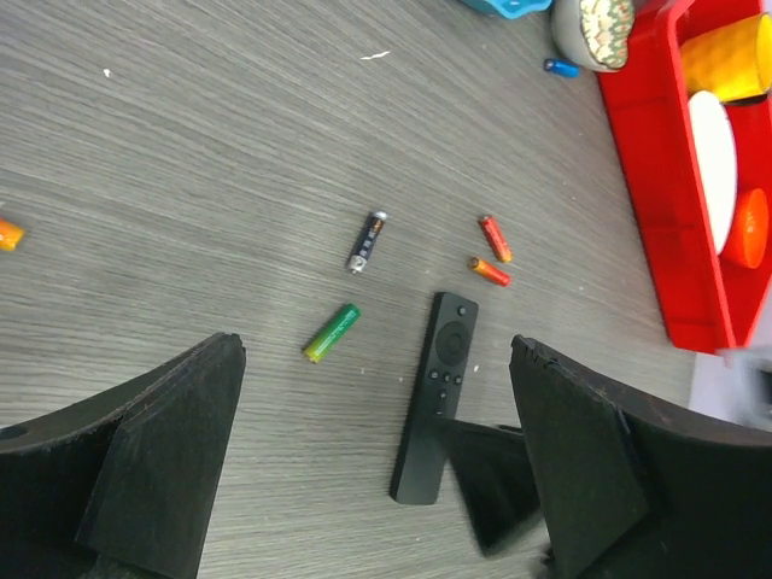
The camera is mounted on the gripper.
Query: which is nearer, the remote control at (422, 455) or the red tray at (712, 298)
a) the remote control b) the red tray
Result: a) the remote control
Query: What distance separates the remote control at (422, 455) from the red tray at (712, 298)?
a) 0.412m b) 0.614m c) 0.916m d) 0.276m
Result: a) 0.412m
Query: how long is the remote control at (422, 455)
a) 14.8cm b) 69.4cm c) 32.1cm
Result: a) 14.8cm
